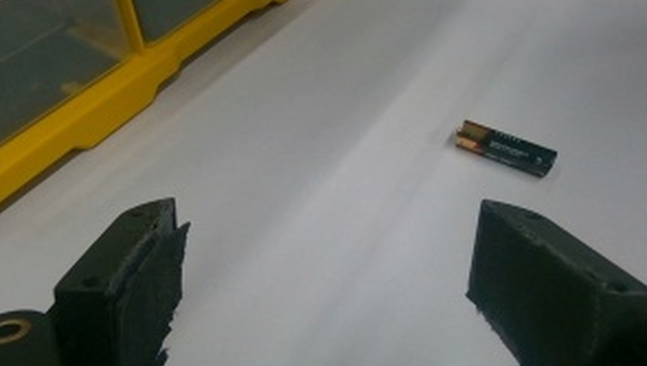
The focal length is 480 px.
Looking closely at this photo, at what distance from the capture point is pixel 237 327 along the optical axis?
0.649 ft

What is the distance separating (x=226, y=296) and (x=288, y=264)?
3.2cm

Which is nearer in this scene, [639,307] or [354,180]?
[639,307]

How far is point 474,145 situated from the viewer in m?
0.264

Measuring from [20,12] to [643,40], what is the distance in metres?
0.386

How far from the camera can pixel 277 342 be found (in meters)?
0.194

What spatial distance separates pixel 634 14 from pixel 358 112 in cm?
23.8

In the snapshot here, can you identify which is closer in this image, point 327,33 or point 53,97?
point 53,97

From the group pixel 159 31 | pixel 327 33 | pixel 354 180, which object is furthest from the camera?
pixel 327 33

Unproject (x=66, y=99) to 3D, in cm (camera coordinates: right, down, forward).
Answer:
(-13.9, -4.5, 24.8)

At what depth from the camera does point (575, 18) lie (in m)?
0.370

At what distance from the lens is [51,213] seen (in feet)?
0.765

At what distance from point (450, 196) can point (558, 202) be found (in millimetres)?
53

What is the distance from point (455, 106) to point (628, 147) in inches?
3.77

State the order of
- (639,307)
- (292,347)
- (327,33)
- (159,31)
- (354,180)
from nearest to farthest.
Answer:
1. (639,307)
2. (292,347)
3. (354,180)
4. (159,31)
5. (327,33)

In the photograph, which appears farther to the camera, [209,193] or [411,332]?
[209,193]

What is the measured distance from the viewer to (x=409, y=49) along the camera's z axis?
1.107ft

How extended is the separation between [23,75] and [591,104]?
318 mm

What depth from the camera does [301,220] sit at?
0.237m

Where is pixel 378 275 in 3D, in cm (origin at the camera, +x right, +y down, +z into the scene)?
(2.4, 4.2, 21.8)

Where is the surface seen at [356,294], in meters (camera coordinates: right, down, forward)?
(0.014, 0.050, 0.211)

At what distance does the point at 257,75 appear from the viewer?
313 mm

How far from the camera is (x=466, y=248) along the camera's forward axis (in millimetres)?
229
